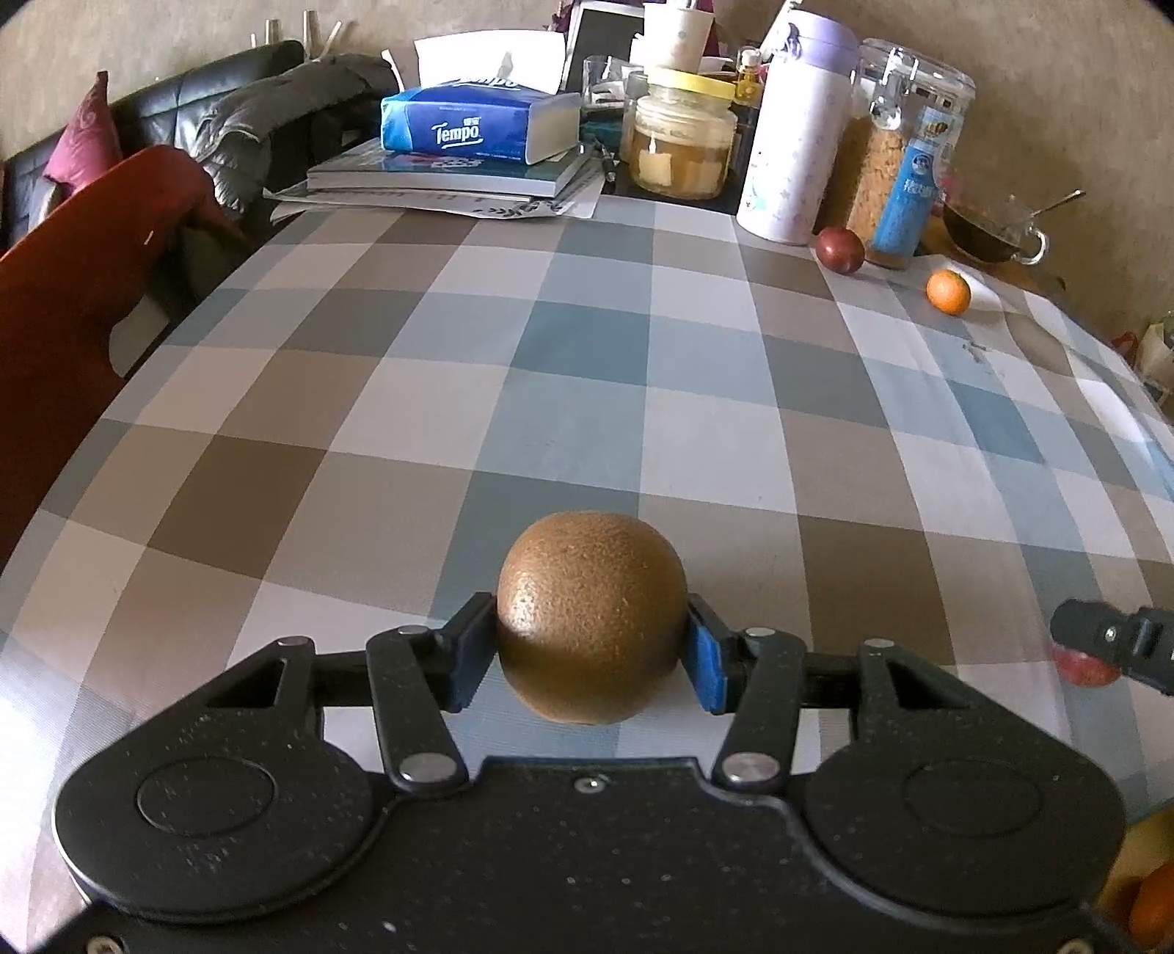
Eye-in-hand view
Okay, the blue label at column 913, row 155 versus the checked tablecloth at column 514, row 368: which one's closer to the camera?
checked tablecloth
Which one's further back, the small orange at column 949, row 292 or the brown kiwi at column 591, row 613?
small orange
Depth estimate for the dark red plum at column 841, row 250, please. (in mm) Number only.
348
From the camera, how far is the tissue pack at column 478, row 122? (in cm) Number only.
38.3
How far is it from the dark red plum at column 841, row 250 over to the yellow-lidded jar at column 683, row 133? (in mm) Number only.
160
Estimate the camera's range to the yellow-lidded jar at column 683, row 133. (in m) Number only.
0.379
